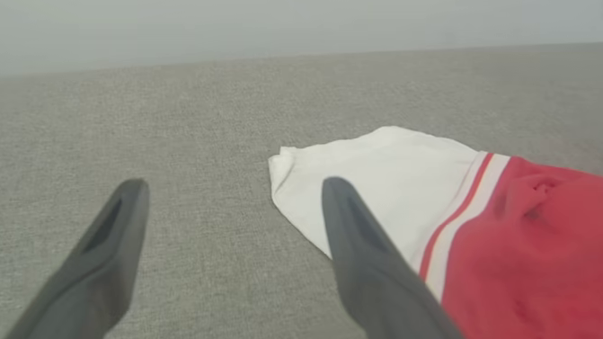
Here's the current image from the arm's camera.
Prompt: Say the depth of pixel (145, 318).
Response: about 0.199 m

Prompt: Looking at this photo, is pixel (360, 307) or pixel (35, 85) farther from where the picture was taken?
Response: pixel (35, 85)

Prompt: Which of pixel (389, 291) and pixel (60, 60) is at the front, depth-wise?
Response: pixel (389, 291)

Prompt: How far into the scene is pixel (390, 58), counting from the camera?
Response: about 0.450 m

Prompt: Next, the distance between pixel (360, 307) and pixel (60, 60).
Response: about 0.546 m

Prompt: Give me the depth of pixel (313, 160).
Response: about 0.288 m

